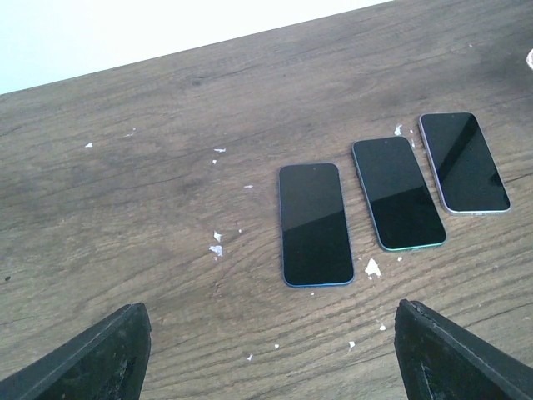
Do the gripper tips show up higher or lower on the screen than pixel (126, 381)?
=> higher
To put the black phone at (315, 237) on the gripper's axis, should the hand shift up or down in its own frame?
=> down
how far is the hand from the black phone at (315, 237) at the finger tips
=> approx. 25.6cm
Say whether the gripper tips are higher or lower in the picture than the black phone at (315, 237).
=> lower
